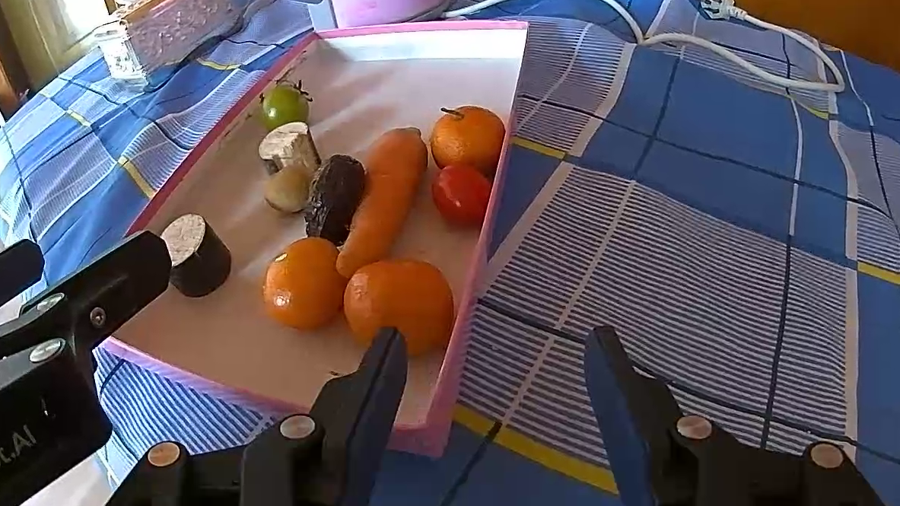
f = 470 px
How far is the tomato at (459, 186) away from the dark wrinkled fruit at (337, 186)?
approx 0.054m
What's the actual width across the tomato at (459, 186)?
Something like 0.026m.
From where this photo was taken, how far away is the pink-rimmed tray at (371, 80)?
It's 0.332m away.
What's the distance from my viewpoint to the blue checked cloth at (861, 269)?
0.192m or so.
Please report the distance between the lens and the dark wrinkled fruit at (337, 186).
Roughly 0.194m from the viewpoint.
